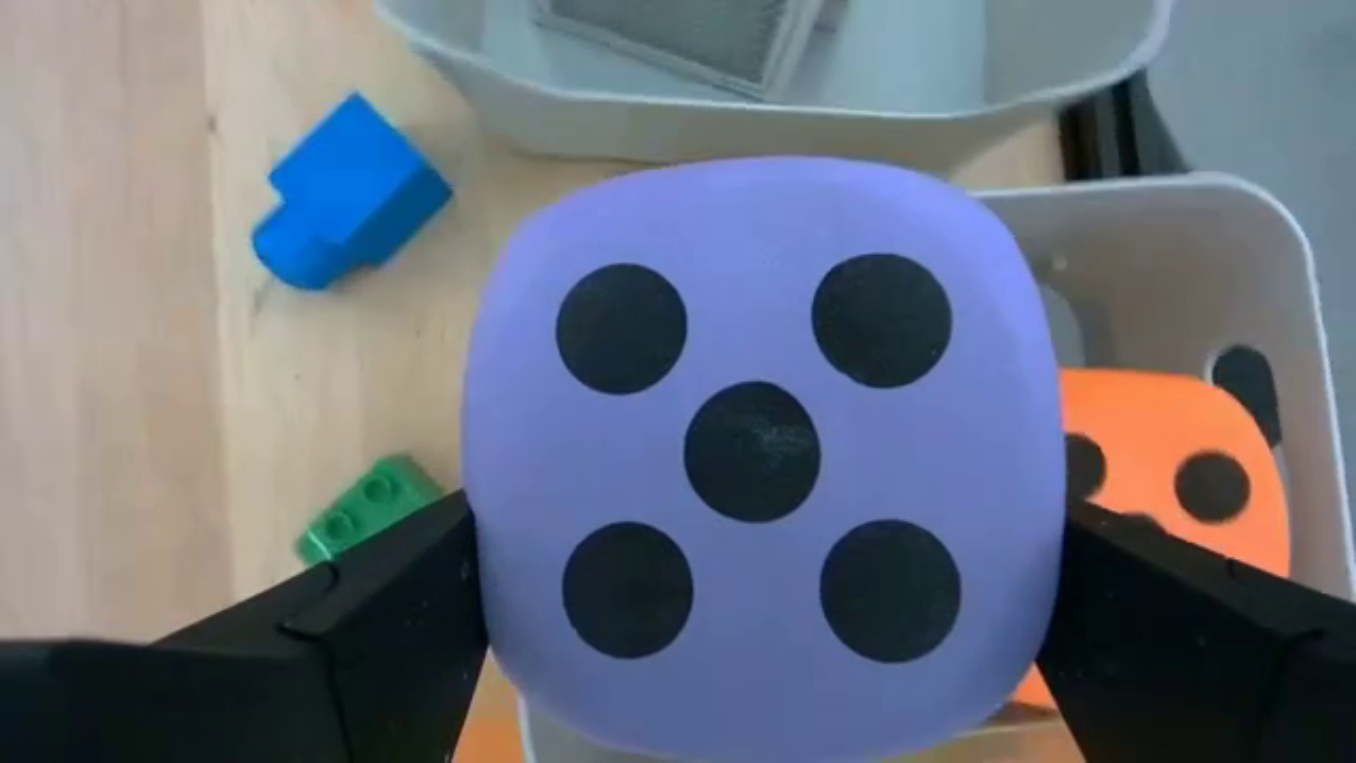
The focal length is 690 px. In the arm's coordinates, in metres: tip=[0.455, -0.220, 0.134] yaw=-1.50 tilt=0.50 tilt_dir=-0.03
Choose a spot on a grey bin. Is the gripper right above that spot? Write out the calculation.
Grey bin: at (1208, 276)
Where the gripper would land: (746, 502)
Error right in the picture ≈ 0.139 m
Error up in the picture ≈ 0.059 m
Picture right, in the arm's axes = (cos(yaw), sin(yaw)) = (cos(-1.50), sin(-1.50)) = (0.071, -0.997)
Picture up, in the arm's axes = (-sin(yaw), cos(yaw)) = (0.997, 0.071)
Move = error right × picture right + error up × picture up = 0.139 × (0.071, -0.997) + 0.059 × (0.997, 0.071) = (0.069, -0.134) m
Goal = tip + move = (0.455, -0.220) + (0.069, -0.134) = (0.524, -0.354) m
Length of the move = √(0.069² + (-0.134)²) = 0.151 m
Lined up (within 0.02 m)? 0.151 ≥ 0.02, so no
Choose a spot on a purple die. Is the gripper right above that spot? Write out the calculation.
Purple die: at (757, 450)
Where the gripper would land: (746, 502)
Error right in the picture ≈ -0.004 m
Error up in the picture ≈ 0.006 m
Picture right, in the arm's axes = (cos(yaw), sin(yaw)) = (cos(-1.50), sin(-1.50)) = (0.071, -0.997)
Picture up, in the arm's axes = (-sin(yaw), cos(yaw)) = (0.997, 0.071)
Move = error right × picture right + error up × picture up = -0.004 × (0.071, -0.997) + 0.006 × (0.997, 0.071) = (0.006, 0.004) m
Goal = tip + move = (0.455, -0.220) + (0.006, 0.004) = (0.461, -0.216) m
Length of the move = √(0.006² + 0.004²) = 0.007 m
Lined up (within 0.02 m)? 0.007 < 0.02, so yes
